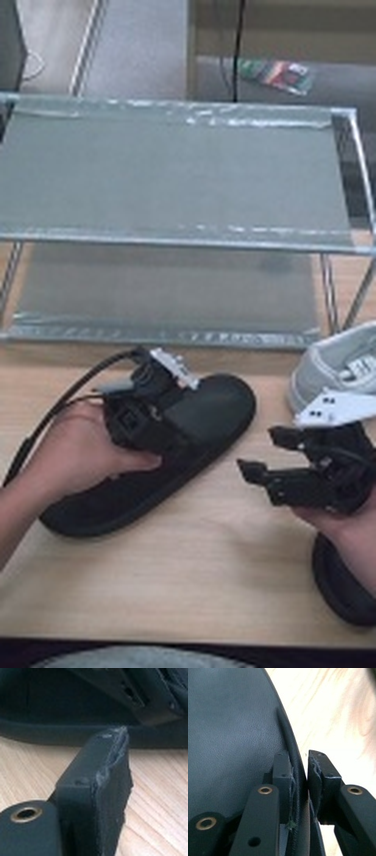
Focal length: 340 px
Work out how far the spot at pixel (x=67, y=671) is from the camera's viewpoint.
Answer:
Close to 24.4cm.
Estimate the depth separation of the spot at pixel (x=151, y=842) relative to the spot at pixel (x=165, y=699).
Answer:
Close to 2.7cm.
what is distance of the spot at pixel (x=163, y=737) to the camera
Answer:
The spot at pixel (x=163, y=737) sits about 18.8cm away.
